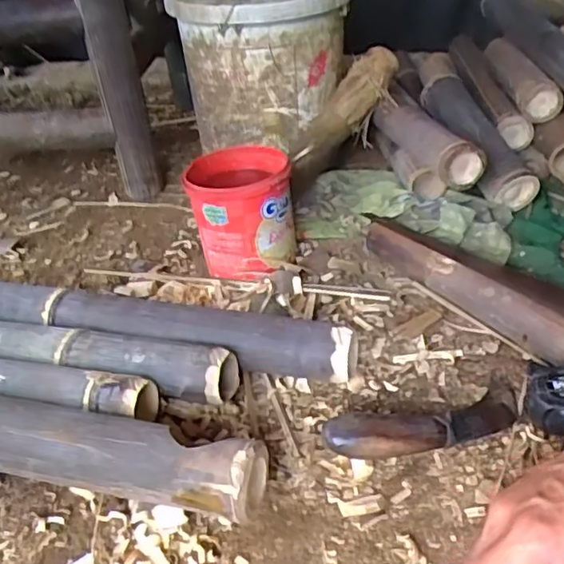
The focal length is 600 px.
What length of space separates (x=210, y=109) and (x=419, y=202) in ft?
1.216

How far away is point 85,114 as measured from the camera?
3.224ft

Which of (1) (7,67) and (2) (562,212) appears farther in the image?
(1) (7,67)

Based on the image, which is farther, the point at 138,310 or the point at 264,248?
the point at 264,248

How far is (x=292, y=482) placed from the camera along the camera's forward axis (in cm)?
56.3

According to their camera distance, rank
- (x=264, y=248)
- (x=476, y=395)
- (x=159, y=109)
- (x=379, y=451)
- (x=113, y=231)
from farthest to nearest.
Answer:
1. (x=159, y=109)
2. (x=113, y=231)
3. (x=264, y=248)
4. (x=476, y=395)
5. (x=379, y=451)

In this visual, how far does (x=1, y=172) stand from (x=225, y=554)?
942 millimetres

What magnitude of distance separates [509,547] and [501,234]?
2.064 feet

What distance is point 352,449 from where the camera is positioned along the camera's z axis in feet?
1.836

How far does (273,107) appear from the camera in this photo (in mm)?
960

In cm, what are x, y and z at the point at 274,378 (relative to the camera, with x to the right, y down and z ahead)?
(-0.8, 10.6, 65.4)

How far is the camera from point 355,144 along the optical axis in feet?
3.320

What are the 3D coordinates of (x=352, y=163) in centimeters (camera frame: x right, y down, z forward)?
(12.4, -20.7, 104.2)

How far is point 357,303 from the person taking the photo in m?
0.768

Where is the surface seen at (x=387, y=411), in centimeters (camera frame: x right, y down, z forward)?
(11.1, 13.6, 62.7)

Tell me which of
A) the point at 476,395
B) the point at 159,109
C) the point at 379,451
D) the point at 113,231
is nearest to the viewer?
the point at 379,451

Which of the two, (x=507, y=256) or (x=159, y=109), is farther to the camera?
(x=159, y=109)

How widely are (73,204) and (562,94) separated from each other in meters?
0.837

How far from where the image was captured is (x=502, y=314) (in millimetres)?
702

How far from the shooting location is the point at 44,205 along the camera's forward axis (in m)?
1.052

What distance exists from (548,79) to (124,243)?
0.719 metres

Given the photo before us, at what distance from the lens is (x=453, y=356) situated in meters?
0.690

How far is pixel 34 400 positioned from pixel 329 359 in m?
0.293
